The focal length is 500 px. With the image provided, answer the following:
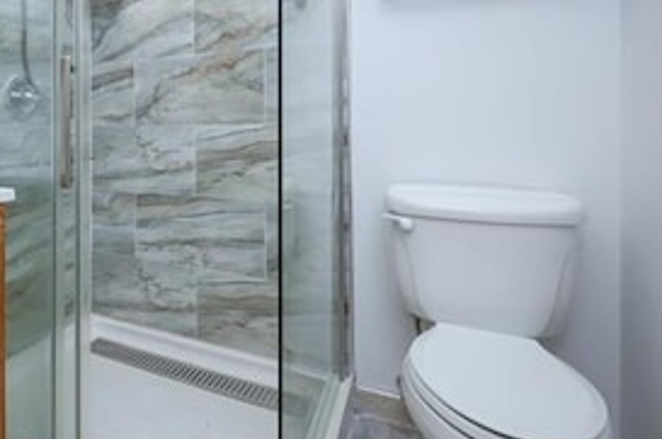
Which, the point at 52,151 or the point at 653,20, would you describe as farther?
the point at 653,20

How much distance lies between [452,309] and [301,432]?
0.55m

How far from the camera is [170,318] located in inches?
75.8

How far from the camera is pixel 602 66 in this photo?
5.45 ft

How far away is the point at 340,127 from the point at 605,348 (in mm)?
944

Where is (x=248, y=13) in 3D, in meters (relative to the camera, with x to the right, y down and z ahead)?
(-0.30, -0.73, 1.68)

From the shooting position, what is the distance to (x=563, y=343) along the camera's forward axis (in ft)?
6.04

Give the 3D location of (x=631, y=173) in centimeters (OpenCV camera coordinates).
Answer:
(73, -16, 166)

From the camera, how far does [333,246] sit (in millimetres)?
1703

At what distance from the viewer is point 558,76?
167 centimetres

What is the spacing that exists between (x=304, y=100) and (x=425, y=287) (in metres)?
0.66

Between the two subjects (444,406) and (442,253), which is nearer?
(444,406)

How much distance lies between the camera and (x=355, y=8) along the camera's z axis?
168 cm

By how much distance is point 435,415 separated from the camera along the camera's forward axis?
4.03 feet

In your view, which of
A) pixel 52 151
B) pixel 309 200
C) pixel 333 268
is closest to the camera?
pixel 52 151

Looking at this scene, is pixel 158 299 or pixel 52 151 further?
pixel 158 299

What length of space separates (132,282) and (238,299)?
45cm

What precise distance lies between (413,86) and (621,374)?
0.97 meters

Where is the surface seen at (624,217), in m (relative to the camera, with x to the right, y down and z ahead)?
(0.73, -0.04, 1.73)

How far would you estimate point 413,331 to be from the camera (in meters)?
1.84

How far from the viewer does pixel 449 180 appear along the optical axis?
1.74 metres

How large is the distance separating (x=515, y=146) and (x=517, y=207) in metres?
0.25

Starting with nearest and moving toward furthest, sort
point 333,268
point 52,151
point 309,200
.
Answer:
1. point 52,151
2. point 309,200
3. point 333,268
